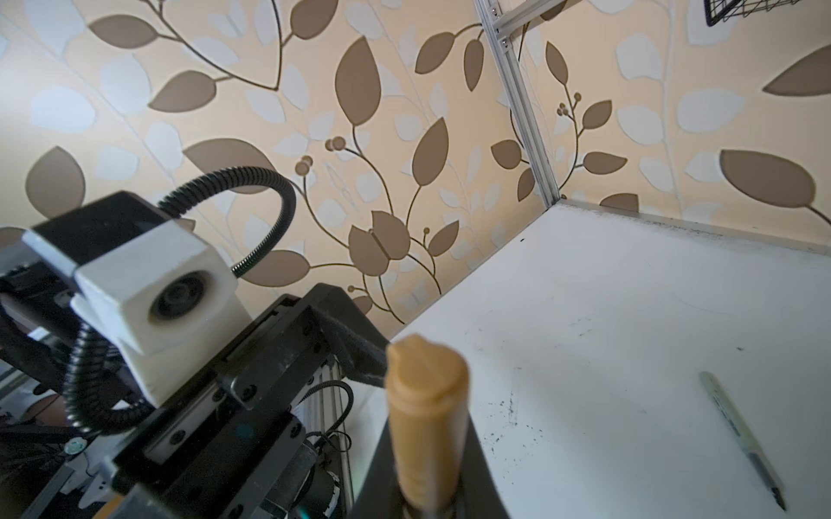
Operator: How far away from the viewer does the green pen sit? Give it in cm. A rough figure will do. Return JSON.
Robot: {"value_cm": 29}
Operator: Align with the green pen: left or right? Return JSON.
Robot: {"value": "right"}
